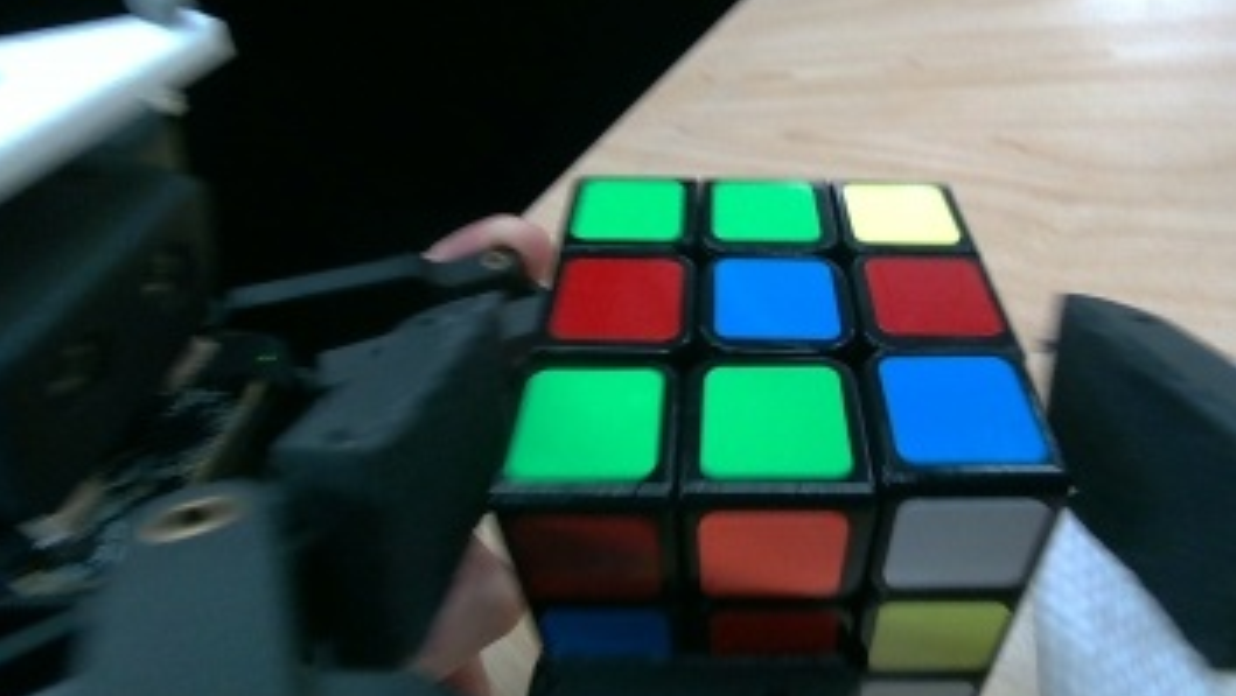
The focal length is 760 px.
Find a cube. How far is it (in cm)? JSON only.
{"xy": [768, 382], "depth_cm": 7.4}
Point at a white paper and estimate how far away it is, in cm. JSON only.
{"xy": [1129, 610], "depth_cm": 16.6}
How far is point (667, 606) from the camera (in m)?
0.087
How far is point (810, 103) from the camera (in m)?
0.410
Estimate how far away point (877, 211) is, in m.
0.092
